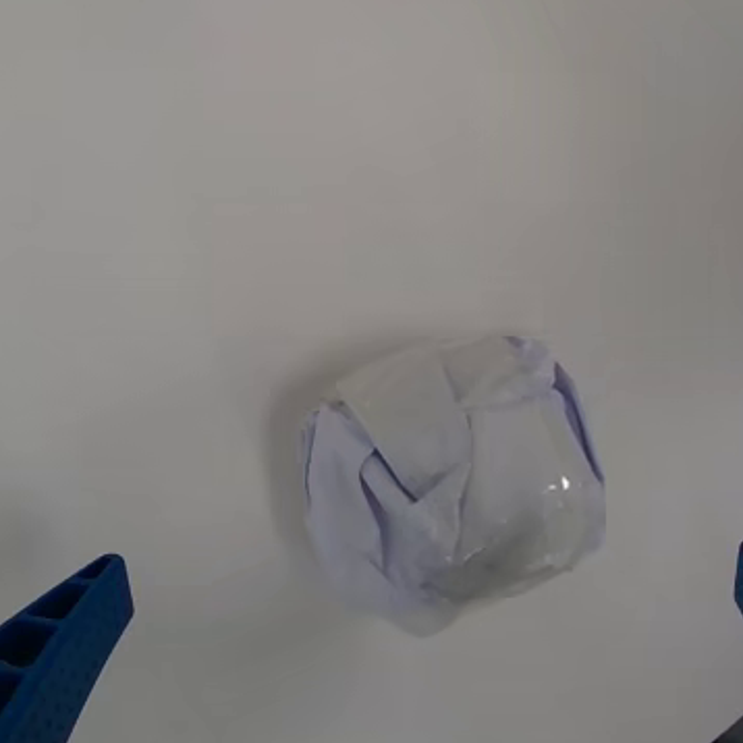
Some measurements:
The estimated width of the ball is 7.6 cm.
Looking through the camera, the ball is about 18.5 cm away.
